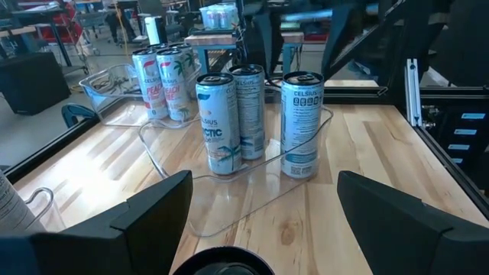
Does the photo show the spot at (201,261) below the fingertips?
yes
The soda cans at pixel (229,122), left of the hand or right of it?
left
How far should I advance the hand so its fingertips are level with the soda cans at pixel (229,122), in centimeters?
26.0 centimeters
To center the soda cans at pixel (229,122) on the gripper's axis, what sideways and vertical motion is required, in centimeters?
left 3.6 centimeters, down 4.7 centimeters
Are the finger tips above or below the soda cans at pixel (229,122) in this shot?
below
